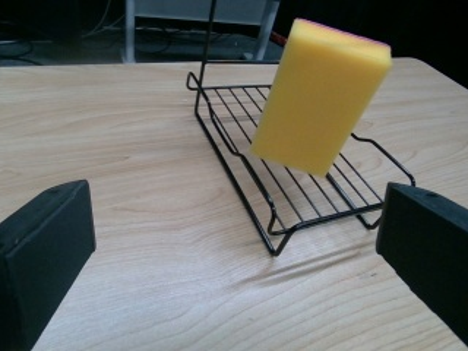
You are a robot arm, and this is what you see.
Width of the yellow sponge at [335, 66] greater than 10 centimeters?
no
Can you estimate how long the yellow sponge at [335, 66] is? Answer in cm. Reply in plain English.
At full length, the yellow sponge at [335, 66] measures close to 11 centimeters.
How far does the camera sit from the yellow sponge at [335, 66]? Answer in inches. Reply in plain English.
Along the camera's viewing axis, the yellow sponge at [335, 66] is 8 inches out.
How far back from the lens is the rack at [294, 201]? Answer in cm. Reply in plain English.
The camera sees the rack at [294, 201] at a depth of 30 centimeters.
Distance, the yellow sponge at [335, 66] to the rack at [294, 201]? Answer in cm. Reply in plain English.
The direct distance between the yellow sponge at [335, 66] and the rack at [294, 201] works out to 13 centimeters.
